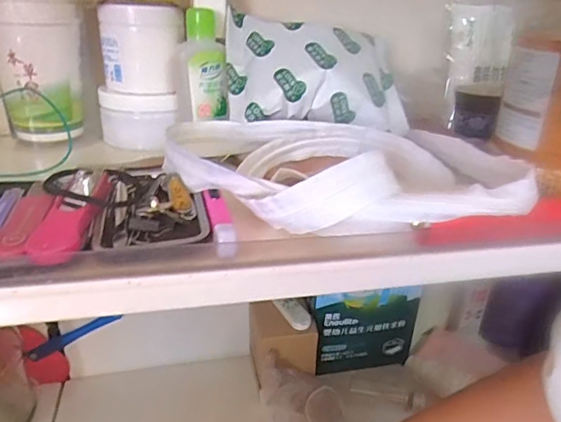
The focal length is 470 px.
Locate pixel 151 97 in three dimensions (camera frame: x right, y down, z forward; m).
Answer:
(-0.110, -0.097, 0.410)

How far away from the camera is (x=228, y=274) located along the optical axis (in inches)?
9.67

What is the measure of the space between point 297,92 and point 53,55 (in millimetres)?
199

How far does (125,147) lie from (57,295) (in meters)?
0.221

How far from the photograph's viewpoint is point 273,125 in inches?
14.31

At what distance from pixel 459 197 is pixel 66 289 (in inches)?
7.94

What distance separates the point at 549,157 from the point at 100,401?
509mm

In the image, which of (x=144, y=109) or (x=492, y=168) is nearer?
(x=492, y=168)

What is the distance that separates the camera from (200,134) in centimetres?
36.8

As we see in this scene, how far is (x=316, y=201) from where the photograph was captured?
25.5 centimetres

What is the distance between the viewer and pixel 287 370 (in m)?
0.551

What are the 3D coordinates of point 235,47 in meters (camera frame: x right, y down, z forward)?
(-0.038, -0.139, 0.406)

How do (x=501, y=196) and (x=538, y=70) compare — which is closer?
(x=501, y=196)

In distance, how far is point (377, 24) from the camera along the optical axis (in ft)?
1.613

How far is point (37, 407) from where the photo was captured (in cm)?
53.6

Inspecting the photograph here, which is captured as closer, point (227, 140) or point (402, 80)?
point (227, 140)

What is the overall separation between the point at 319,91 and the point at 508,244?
7.37 inches

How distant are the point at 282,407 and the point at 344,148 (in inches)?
13.09

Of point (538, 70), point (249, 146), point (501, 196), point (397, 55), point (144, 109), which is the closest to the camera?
point (501, 196)

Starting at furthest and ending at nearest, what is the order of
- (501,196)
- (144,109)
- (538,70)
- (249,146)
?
(144,109) → (249,146) → (538,70) → (501,196)

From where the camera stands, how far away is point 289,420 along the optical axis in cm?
53.1

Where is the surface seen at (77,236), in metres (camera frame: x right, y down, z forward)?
(-0.100, 0.013, 0.240)

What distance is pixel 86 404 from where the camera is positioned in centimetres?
53.6
